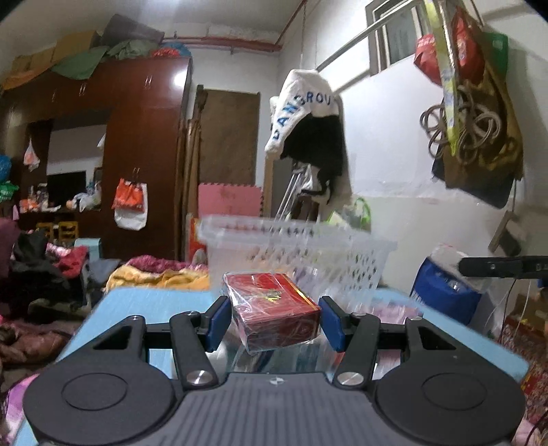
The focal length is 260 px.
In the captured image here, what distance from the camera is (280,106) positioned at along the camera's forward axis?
1.262m

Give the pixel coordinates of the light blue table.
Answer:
[154,302]

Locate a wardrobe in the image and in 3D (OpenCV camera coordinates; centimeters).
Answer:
(137, 137), at (-130.4, -100.7, 203.1)

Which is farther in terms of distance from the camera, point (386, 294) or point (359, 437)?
point (386, 294)

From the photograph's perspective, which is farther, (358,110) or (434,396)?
(358,110)

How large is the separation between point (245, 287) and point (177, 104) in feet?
8.253

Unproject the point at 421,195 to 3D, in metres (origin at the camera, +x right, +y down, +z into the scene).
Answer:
(0.582, -0.191, 0.879)

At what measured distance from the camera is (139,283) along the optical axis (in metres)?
1.043

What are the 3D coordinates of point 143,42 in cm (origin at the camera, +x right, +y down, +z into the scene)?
(-139.1, -213.6, 181.4)

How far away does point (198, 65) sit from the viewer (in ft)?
8.080

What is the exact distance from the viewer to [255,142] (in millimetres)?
2852

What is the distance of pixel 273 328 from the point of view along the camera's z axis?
0.136 meters

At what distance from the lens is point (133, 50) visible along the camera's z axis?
1.748m

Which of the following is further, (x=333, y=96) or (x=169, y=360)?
(x=333, y=96)

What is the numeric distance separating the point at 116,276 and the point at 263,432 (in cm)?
131.1

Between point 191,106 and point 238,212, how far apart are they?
138.4 centimetres

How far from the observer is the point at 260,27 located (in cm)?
229.8

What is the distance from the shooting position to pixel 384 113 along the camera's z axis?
3.437 feet

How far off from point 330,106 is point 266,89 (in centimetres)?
173.5
